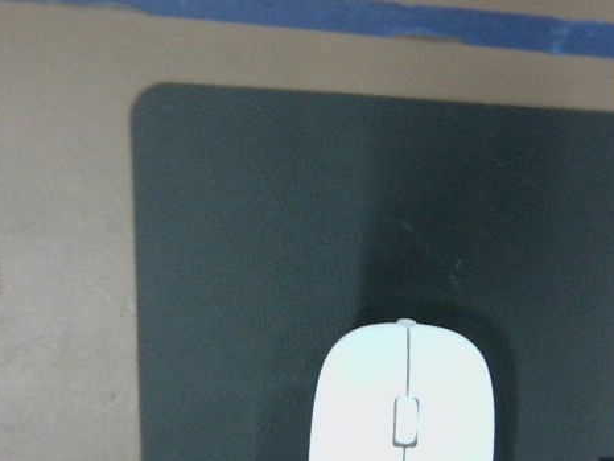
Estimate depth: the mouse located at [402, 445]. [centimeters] 18.1
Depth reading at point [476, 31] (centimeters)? 17.6
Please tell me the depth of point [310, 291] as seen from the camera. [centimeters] 19.5
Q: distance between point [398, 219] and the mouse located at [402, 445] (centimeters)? 6.9
